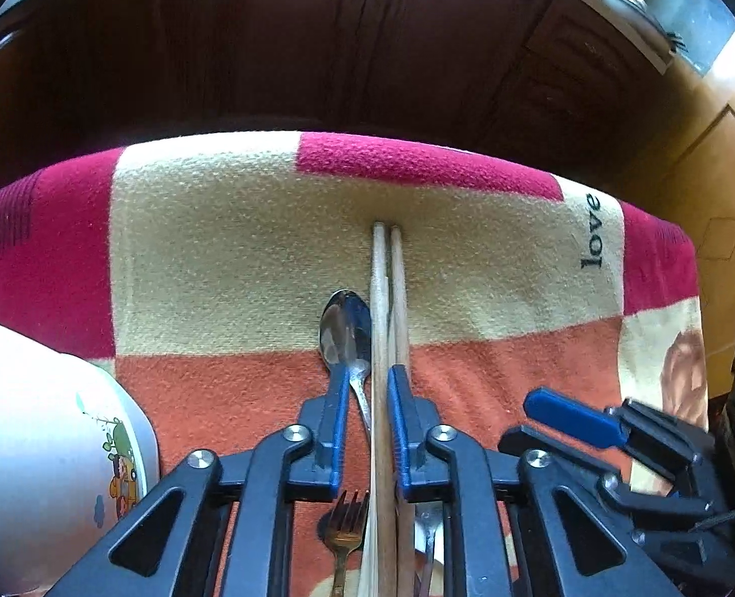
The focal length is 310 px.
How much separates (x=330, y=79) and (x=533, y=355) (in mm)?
786

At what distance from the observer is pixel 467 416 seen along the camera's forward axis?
15.1cm

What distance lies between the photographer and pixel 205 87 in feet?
1.961

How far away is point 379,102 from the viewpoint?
0.724 meters

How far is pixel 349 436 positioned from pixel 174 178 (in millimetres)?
146

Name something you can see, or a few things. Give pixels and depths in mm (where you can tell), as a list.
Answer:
- steel spoon (346, 330): 142 mm
- patterned blanket (218, 254): 129 mm
- golden fork (342, 537): 115 mm
- wooden chopstick (379, 325): 135 mm
- white steel-rimmed utensil jar (42, 451)

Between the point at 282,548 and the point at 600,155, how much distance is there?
1.287 m

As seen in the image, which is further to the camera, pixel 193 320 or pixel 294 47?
pixel 294 47

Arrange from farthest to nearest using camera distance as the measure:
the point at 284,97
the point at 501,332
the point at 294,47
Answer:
the point at 284,97 > the point at 294,47 > the point at 501,332

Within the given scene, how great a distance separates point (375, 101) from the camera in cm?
72.1

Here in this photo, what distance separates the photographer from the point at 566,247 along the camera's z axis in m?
0.170

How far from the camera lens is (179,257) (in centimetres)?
12.4

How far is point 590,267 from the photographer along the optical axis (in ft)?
0.582

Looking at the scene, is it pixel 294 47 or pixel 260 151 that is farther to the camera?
pixel 294 47

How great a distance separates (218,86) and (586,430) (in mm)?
934

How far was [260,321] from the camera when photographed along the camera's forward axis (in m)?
0.139

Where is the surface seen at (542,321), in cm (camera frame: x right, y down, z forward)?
(10.9, 1.4, 17.2)

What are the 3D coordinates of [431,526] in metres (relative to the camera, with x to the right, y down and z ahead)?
(0.031, 0.112, 0.121)
